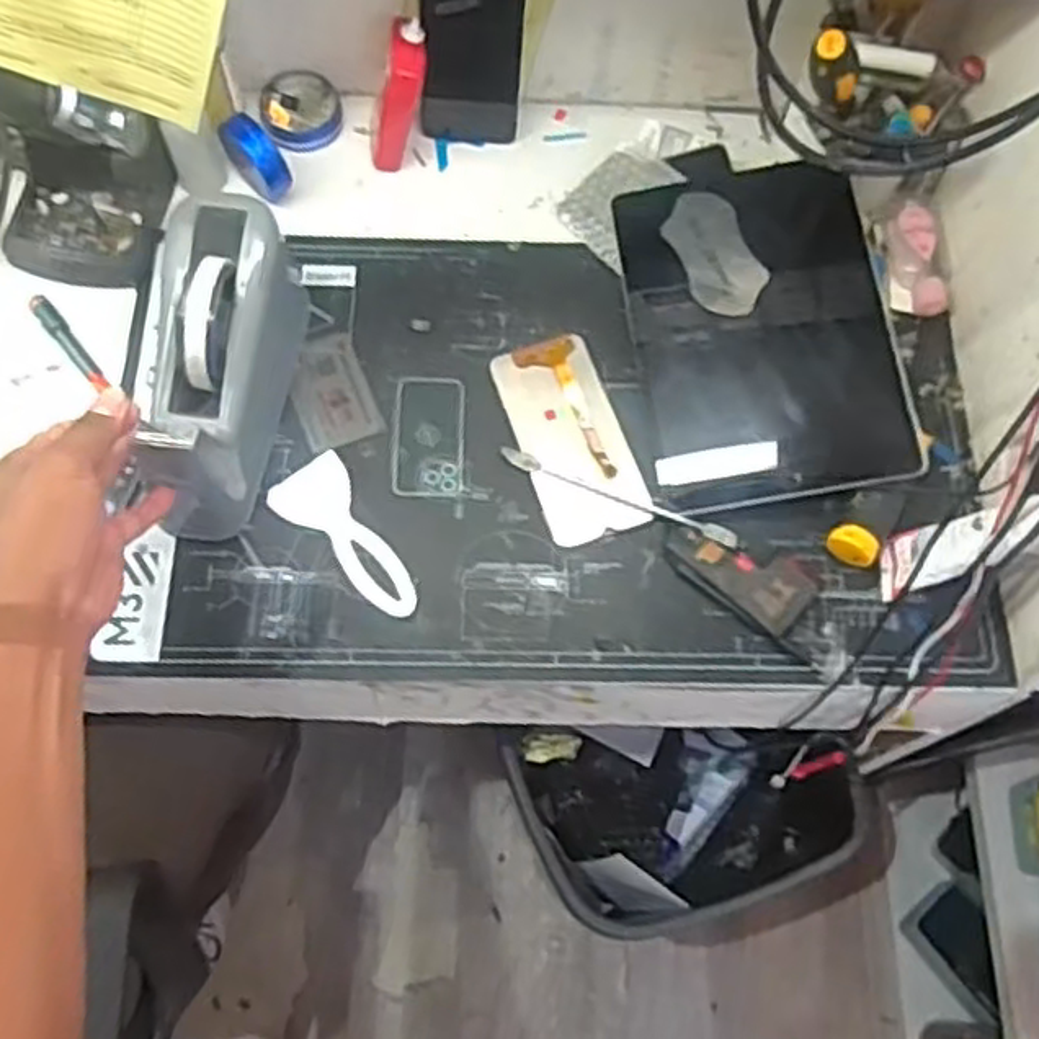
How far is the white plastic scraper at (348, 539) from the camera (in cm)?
67.2
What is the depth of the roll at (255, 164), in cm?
76.0
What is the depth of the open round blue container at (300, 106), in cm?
79.9
